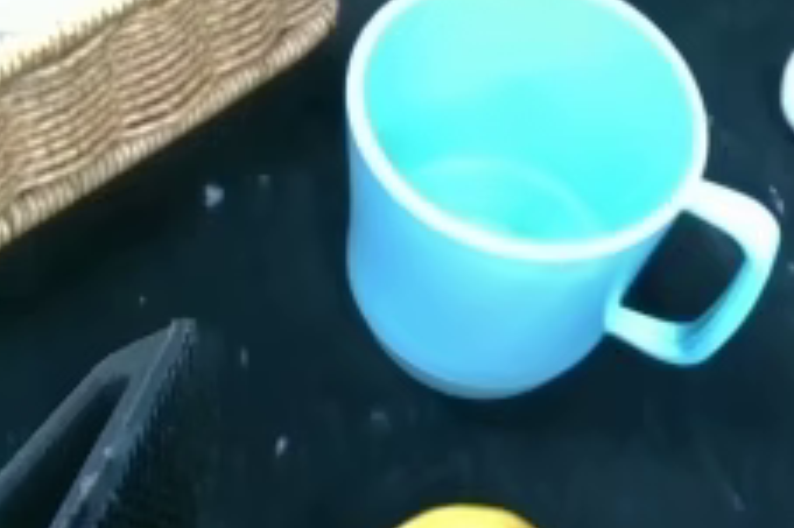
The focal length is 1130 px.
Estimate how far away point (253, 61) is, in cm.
34.1
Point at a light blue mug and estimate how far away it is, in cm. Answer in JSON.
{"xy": [526, 92], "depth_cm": 29.4}
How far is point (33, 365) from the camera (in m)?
0.30
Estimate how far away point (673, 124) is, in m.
0.26
